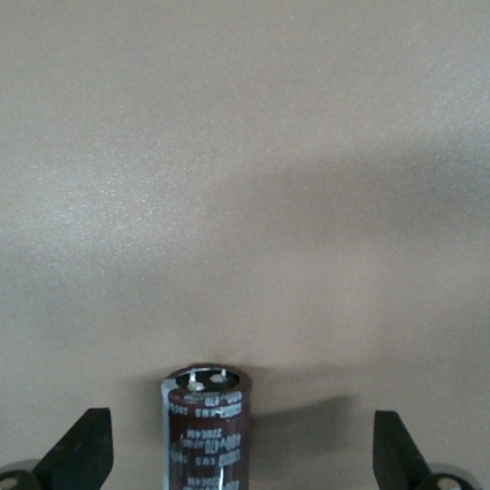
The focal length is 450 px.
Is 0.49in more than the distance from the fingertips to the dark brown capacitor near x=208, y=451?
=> No
